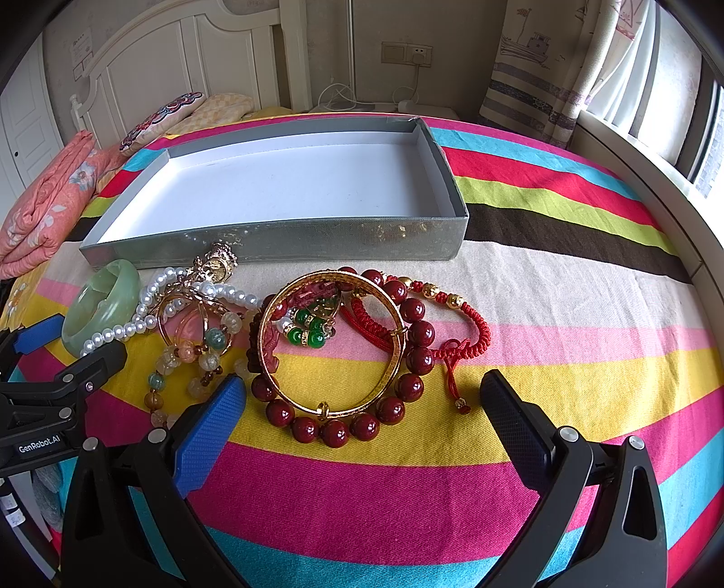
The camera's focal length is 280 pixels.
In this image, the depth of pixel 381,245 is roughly fifteen centimetres.
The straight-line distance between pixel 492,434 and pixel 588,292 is twelve centimetres.
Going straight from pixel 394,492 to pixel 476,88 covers one hundred thirteen centimetres.
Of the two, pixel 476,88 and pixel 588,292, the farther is pixel 476,88.
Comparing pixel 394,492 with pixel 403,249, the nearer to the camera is pixel 394,492.
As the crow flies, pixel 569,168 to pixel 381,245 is thirty-one centimetres.
